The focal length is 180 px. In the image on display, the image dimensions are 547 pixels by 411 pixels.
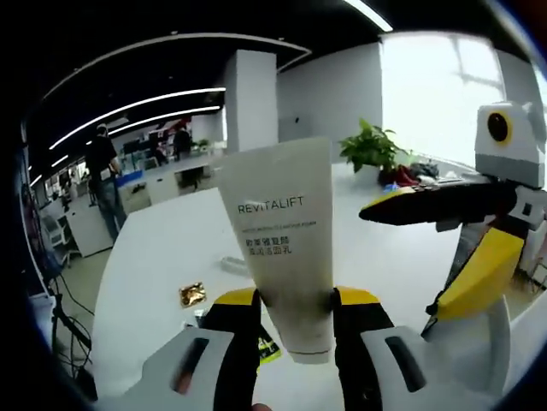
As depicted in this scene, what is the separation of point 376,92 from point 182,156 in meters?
3.351

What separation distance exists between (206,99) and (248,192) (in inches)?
228.83

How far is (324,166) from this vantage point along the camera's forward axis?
75mm

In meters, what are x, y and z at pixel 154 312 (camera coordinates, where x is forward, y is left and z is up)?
(0.268, 0.304, -0.224)

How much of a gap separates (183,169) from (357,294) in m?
2.426

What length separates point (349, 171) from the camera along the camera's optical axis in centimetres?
130.5

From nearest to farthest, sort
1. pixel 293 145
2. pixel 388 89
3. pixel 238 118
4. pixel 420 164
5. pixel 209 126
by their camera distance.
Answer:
pixel 293 145, pixel 420 164, pixel 388 89, pixel 238 118, pixel 209 126

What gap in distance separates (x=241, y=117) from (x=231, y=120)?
0.267 metres

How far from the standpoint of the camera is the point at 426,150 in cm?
160.9

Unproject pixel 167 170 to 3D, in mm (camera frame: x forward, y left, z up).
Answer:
(2009, 1678, 549)

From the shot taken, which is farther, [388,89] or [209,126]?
[209,126]

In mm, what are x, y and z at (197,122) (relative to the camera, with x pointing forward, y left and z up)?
(4364, 2783, 2633)

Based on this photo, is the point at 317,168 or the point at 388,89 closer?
the point at 317,168

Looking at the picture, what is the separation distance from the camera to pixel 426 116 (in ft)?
4.775

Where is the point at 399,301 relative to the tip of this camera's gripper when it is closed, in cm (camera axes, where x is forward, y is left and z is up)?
(17.1, -22.9, -13.9)

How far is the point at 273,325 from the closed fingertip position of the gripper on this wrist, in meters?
0.223

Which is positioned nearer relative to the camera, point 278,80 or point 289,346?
point 289,346

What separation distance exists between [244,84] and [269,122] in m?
0.767

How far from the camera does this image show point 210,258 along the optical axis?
45.8 centimetres

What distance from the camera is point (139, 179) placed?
176.4 cm

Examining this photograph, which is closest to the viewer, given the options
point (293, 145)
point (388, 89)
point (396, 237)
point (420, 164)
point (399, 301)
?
point (293, 145)

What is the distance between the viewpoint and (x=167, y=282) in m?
0.359

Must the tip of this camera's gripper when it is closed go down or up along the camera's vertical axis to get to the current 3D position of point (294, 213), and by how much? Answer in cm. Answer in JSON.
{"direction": "up", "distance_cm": 4.9}

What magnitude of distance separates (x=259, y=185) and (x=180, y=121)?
5.634 m

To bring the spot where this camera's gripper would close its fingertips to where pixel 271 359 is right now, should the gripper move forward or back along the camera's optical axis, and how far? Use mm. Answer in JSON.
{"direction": "forward", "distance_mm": 92}

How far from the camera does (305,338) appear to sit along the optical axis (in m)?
0.113

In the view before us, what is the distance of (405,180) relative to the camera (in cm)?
83.7
